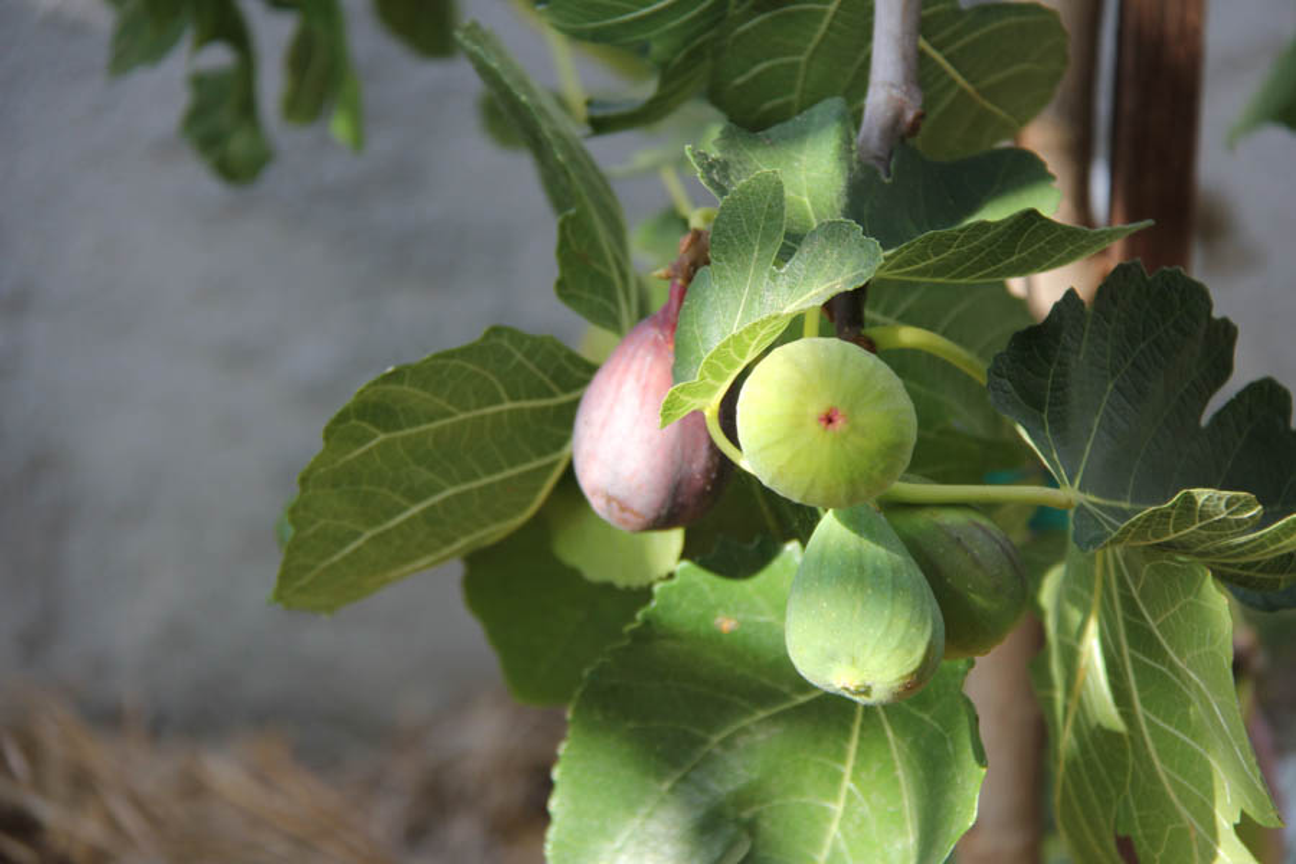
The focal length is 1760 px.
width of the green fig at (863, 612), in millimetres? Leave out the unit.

44

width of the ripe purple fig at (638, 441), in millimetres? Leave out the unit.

35

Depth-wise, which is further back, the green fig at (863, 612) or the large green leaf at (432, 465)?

large green leaf

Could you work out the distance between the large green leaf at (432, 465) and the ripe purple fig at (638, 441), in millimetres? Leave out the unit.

83

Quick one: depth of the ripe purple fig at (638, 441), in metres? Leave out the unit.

0.455

